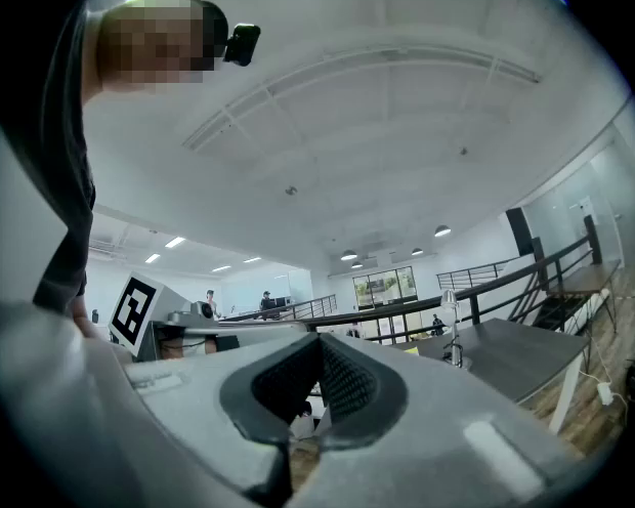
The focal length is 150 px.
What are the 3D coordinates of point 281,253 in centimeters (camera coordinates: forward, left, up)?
(395.3, 94.6, 1.4)

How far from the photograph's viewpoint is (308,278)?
577.8cm

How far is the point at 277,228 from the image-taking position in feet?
12.451

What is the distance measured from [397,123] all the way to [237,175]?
304.1 centimetres

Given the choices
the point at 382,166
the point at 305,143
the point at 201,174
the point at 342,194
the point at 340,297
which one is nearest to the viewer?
the point at 201,174

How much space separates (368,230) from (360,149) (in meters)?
3.845

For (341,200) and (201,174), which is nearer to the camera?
(201,174)

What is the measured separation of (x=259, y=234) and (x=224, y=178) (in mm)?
1320

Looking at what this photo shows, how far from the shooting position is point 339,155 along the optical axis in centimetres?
265.8

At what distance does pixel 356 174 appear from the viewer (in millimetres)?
3220

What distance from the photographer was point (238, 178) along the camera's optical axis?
259.6cm

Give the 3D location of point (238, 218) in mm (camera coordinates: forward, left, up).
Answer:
(2663, 1480, 658)

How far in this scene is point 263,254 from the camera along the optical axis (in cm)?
332.5

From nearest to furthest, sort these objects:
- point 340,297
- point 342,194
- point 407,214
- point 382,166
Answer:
point 382,166
point 342,194
point 407,214
point 340,297

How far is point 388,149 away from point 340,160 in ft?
3.254

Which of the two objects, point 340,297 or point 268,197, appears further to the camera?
point 340,297

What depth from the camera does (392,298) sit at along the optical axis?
6.944 metres

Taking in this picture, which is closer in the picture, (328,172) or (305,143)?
(305,143)

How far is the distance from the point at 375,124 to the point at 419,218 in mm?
4578

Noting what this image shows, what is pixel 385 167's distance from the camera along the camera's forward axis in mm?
3017

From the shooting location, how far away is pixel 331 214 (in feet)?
15.486

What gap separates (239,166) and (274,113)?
4.035ft

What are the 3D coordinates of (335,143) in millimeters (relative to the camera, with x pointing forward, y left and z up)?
(2398, -313, 1967)
